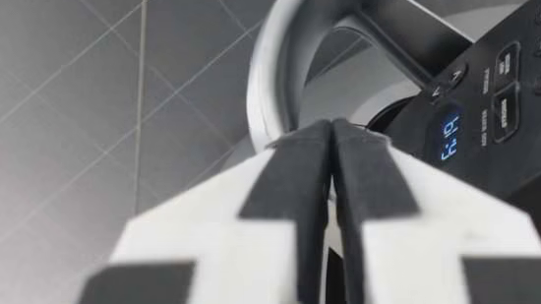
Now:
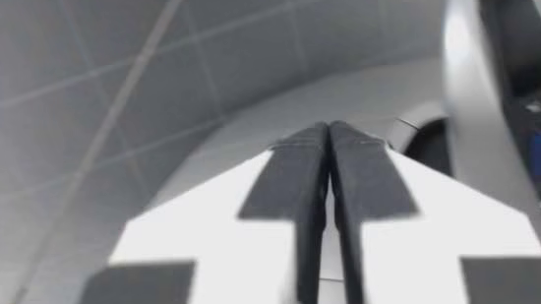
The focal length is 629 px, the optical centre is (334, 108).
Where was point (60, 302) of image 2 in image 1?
out of view
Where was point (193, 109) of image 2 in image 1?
[204, 148]
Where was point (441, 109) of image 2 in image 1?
[388, 95]
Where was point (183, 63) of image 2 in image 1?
[178, 115]
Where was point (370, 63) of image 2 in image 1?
[349, 49]
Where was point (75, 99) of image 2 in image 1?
[104, 176]
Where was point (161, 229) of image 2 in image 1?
on the gripper
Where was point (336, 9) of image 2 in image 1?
hidden
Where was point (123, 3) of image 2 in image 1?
[105, 89]
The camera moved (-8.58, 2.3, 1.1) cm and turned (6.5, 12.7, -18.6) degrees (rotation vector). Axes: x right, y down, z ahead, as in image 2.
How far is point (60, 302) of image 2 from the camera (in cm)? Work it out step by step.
Match in image 1: out of view, so can't triangulate
Estimated depth ≈ 32.5 cm
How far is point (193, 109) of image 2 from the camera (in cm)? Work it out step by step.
Match in image 1: (204, 148)
Lens distortion: small
With the camera's turn undone = (204, 148) rotated by (-6.5, -12.7, 18.6) degrees = (30, 154)
Disparity in x = 30 − 193 = -163 px
Pixels from centre = 30 − 334 = -304 px
Depth = (focal length × move right − pixels from centre × move ahead) ÷ disparity = (629 × (-8.58) − (-304) × 1.1) ÷ (-163) = (-5396.82 − (-334.4)) ÷ (-163) = -5062.42 ÷ (-163) = 31.1 cm
